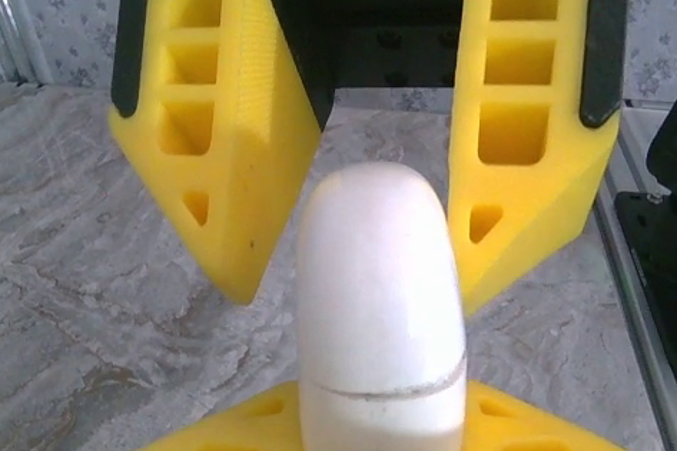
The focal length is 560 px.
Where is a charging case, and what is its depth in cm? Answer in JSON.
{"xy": [380, 322], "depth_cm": 6.0}
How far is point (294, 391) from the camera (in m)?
0.081
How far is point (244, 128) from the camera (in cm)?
10.0
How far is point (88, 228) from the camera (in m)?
0.488
